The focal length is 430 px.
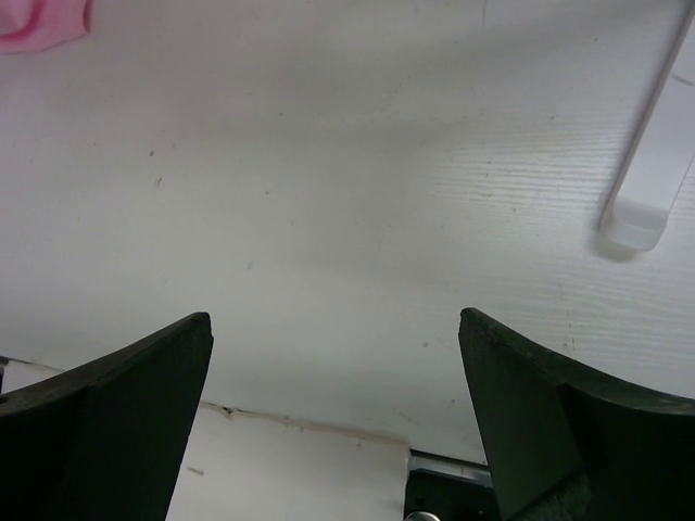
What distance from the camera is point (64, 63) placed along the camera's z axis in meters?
0.419

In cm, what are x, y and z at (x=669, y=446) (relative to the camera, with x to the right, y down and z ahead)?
(3.9, 2.3, 5.2)

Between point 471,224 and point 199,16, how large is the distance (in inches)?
11.68

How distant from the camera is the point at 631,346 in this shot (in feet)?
0.856

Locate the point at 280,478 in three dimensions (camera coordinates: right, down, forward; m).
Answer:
(-0.053, 0.164, 0.327)

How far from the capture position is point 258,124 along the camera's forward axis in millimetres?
348

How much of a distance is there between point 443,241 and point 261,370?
172mm

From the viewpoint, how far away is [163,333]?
0.122 m

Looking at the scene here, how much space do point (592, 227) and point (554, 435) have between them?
8.98 inches

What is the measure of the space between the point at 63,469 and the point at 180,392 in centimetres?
4.9

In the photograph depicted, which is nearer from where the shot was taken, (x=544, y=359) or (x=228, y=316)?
(x=544, y=359)

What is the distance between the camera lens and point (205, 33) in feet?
1.210

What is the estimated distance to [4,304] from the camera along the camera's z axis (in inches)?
16.91

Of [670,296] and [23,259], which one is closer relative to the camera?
[670,296]

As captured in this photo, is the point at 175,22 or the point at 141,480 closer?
the point at 141,480

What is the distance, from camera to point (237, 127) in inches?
13.95

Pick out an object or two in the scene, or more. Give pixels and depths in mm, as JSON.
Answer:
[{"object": "t-shirt", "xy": [38, 22], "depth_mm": 428}]

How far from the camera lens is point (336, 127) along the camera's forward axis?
1.072ft
